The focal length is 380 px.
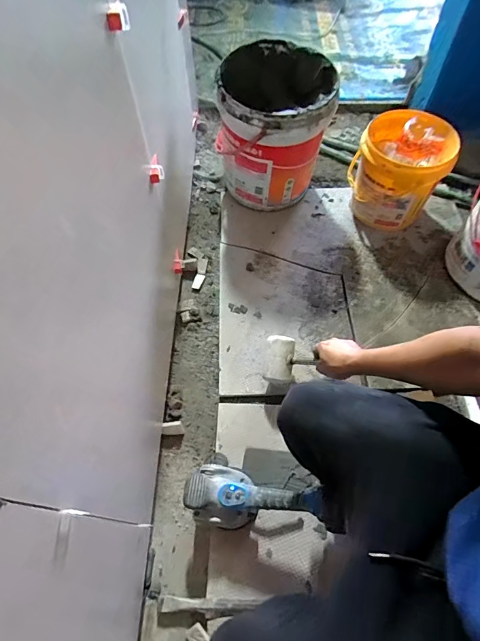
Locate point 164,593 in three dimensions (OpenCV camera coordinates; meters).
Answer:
(-0.139, 0.504, 0.701)

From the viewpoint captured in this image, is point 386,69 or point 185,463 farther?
point 386,69

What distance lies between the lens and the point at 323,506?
0.653m

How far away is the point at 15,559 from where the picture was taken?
0.652m

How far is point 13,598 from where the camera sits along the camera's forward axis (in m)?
0.625

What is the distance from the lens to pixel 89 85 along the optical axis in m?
0.594

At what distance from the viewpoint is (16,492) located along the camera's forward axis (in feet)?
2.288

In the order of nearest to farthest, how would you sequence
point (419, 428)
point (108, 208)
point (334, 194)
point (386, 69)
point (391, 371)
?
point (419, 428) < point (391, 371) < point (108, 208) < point (334, 194) < point (386, 69)

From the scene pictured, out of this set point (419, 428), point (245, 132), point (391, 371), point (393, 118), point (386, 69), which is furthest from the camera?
point (386, 69)

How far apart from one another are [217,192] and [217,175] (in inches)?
2.66

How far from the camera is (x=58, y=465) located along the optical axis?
2.480ft

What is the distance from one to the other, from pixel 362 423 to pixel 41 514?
0.611 m

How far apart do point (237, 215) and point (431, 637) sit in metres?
1.052

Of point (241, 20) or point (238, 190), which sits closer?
point (238, 190)

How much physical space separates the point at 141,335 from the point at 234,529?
1.522ft

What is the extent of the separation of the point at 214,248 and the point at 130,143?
1.573ft

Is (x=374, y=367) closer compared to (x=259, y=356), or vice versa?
(x=374, y=367)

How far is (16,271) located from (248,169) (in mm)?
639

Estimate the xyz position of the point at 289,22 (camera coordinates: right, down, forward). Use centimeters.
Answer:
(21.0, -126.7, 161.1)

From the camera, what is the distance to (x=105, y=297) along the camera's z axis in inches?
33.95

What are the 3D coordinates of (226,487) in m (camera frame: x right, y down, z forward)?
(-0.026, 0.312, 0.708)

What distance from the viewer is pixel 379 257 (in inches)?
43.80

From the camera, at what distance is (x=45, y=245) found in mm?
775
